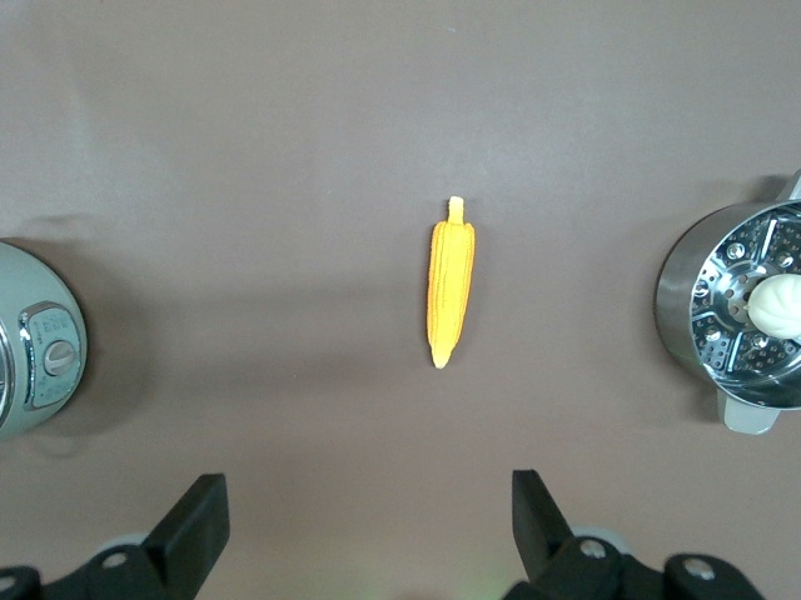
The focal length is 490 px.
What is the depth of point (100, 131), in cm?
58.4
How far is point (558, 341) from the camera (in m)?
0.62
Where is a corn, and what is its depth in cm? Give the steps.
Position in the image: (448, 271)
Endpoints: (441, 368), (457, 196)
Span in pixels = √((457 − 441)² + (368 − 196)²) = 173 px
True span ≈ 21.2 cm
Depth = focal length × true span ÷ span in pixels = 490 × 21.2 ÷ 173 = 60.0 cm
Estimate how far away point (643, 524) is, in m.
0.67
